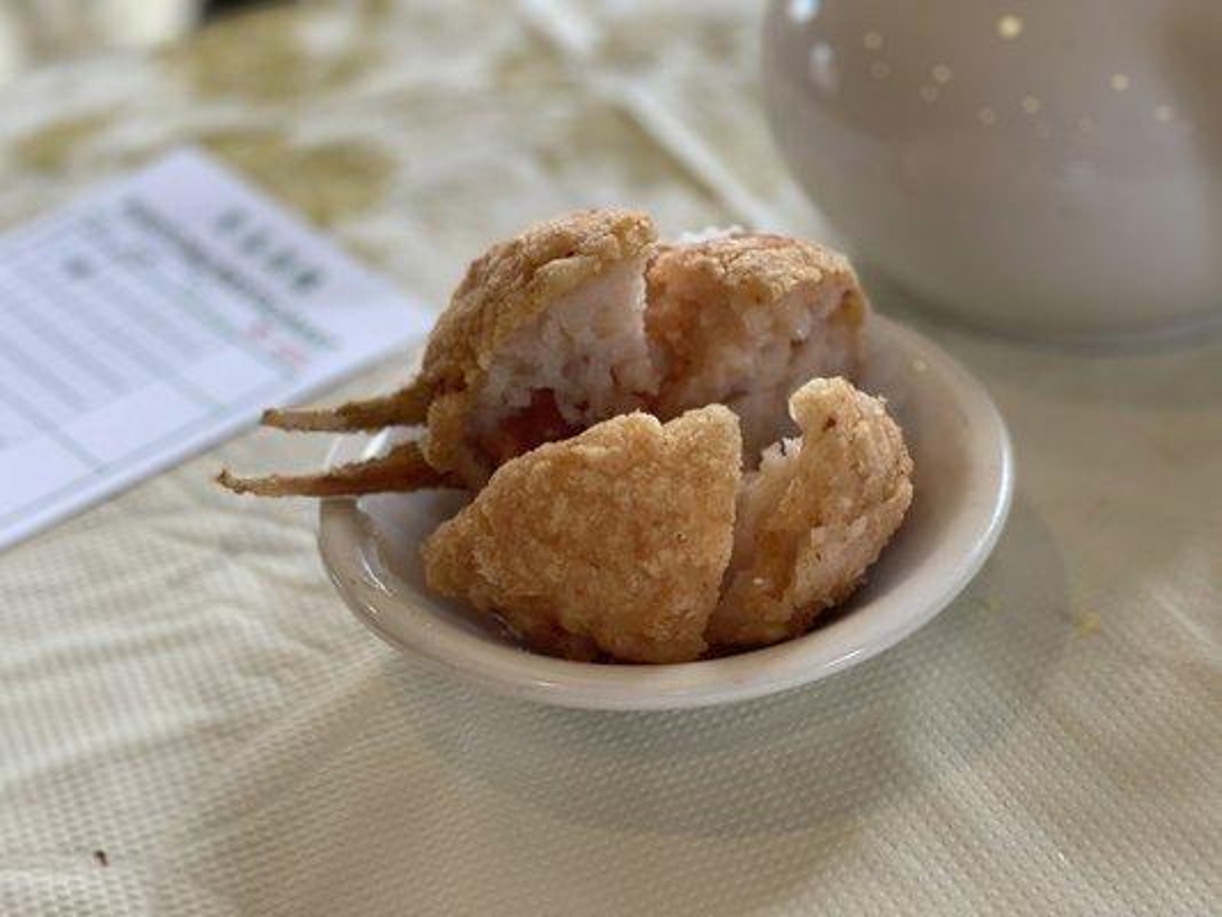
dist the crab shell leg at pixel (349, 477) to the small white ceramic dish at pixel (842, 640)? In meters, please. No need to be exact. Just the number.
0.09
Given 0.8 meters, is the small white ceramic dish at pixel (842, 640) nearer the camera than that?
Yes.
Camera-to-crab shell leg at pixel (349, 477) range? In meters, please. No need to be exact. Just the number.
0.41
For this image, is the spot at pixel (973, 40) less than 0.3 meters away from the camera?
No.
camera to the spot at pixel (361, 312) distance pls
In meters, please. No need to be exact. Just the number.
0.54
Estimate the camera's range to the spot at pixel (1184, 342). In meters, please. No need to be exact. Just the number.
0.49
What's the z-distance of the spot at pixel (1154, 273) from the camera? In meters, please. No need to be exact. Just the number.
0.46
